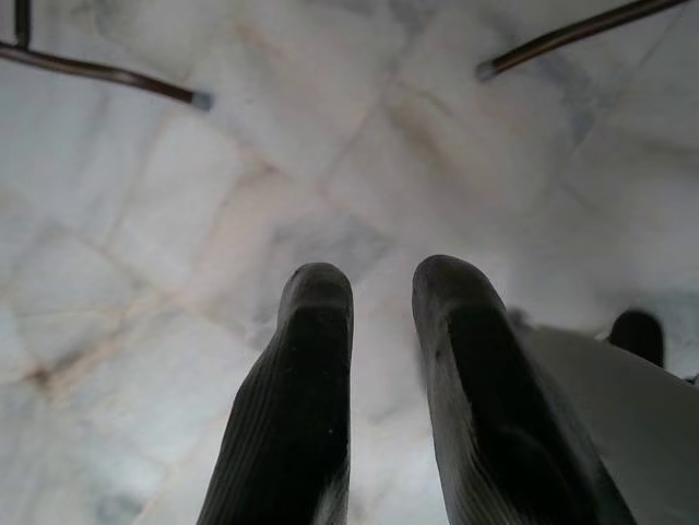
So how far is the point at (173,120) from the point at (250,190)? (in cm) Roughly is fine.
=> 17 cm
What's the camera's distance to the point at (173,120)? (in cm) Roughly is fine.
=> 68 cm
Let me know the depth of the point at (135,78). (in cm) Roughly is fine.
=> 63 cm
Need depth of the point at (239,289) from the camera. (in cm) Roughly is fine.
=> 66 cm
